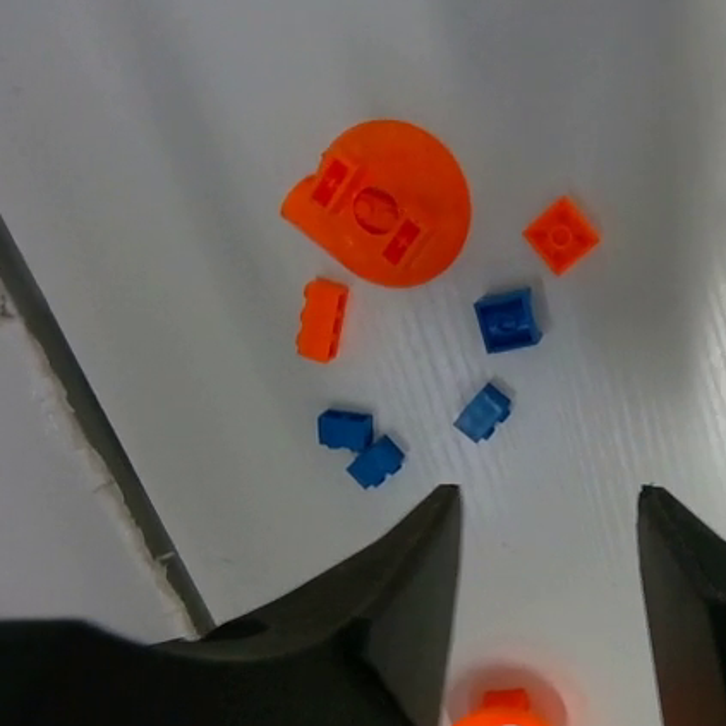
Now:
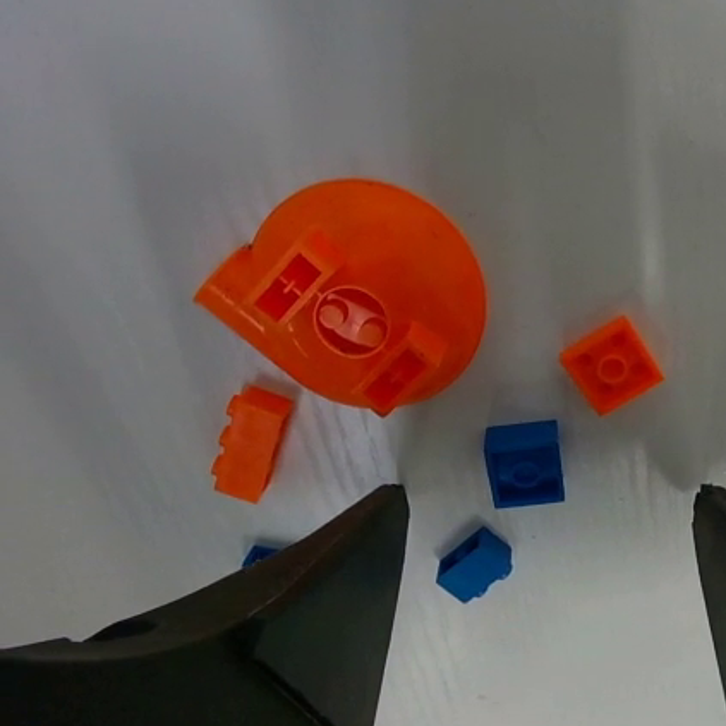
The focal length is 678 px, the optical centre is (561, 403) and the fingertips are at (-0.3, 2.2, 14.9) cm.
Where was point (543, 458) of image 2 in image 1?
[518, 311]
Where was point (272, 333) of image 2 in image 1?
[328, 233]
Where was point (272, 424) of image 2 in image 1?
[334, 305]
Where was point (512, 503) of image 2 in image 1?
[499, 349]
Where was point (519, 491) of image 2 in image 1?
[503, 339]
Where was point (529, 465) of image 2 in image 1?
[509, 318]
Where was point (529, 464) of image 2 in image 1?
[509, 316]
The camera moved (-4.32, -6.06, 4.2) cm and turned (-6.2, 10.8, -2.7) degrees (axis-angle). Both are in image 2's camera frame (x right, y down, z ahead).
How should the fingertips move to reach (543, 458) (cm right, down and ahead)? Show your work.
Same point in image 1: (518, 311)
Lens distortion: small
Corrected for the turn = (518, 311) rotated by (6.2, -10.8, 2.7) degrees = (391, 226)
Parallax in y = 226 - 458 = -232 px
Pixels from centre = 226 - 403 = -177 px
Depth = (focal length * move down - pixels from centre * move ahead) / parallax = (678 * (-6.06) - (-177) * 4.2) / (-232) = (-4108.68 - (-743.4)) / (-232) = -3365.28 / (-232) = 14.5 cm
Right of the camera = (x - centre x) * depth / focal length = (543 - 561) * 14.5 / 678 = -0.4 cm
Down from the camera = (y - centre y) * depth / focal length = (458 - 403) * 14.5 / 678 = 1.2 cm
From the fingertips = (right, down, depth) - fingertips = (-0.4, 1.2, 14.5) - (-0.3, 2.2, 14.9) = (-0.1, -1.0, -0.4) cm
Between the fingers? yes
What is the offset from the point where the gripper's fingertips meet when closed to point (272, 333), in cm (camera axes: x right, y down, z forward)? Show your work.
Same point in image 1: (328, 233)
Lens distortion: small
Corrected for the turn = (328, 233) rotated by (6.2, -10.8, 2.7) degrees = (173, 117)
Parallax in y = 117 - 333 = -216 px
Pixels from centre = 117 - 403 = -286 px
Depth = (focal length * move down - pixels from centre * move ahead) / parallax = (678 * (-6.06) - (-286) * 4.2) / (-216) = (-4108.68 - (-1201.2)) / (-216) = -2907.48 / (-216) = 13.5 cm
Right of the camera = (x - centre x) * depth / focal length = (272 - 561) * 13.5 / 678 = -5.8 cm
Down from the camera = (y - centre y) * depth / focal length = (333 - 403) * 13.5 / 678 = -1.4 cm
From the fingertips = (right, down, depth) - fingertips = (-5.8, -1.4, 13.5) - (-0.3, 2.2, 14.9) = (-5.5, -3.6, -1.4) cm
Between the fingers? no
